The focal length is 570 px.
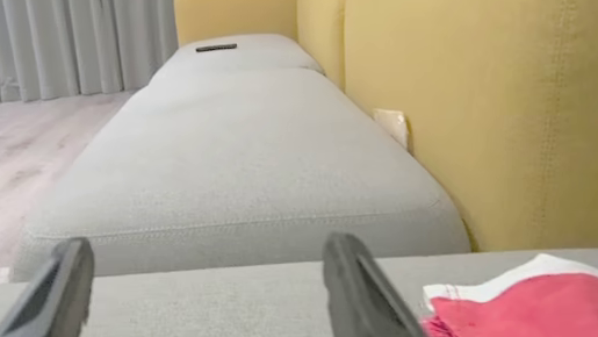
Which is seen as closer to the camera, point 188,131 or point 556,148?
point 556,148

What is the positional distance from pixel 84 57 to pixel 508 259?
12.138 ft

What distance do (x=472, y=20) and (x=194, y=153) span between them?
39.2 centimetres

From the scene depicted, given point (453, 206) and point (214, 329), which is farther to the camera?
point (453, 206)

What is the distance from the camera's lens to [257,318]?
1.230 ft

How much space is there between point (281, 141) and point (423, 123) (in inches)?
8.90

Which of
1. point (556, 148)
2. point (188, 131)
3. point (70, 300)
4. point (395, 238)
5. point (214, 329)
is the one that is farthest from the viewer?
point (188, 131)

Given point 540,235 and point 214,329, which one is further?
point 540,235

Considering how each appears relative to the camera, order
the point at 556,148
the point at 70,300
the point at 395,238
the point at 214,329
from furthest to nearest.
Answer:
1. the point at 395,238
2. the point at 556,148
3. the point at 214,329
4. the point at 70,300

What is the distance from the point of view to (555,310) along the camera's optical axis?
0.302 m

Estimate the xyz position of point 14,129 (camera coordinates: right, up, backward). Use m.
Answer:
(-1.501, 0.213, -2.852)

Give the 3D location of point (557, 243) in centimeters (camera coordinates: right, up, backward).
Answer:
(26.5, -8.0, -64.1)

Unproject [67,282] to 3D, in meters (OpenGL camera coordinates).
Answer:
(-0.038, -0.019, -0.089)

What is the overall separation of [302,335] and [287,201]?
336 mm

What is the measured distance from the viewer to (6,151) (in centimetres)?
240.7

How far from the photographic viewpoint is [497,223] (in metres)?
0.689

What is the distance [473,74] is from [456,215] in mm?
168

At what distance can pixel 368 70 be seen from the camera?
1.336m

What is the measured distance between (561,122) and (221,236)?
0.364 metres

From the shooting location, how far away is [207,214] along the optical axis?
667 millimetres

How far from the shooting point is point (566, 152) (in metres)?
0.613

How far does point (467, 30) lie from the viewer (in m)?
0.745

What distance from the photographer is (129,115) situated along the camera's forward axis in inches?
46.75
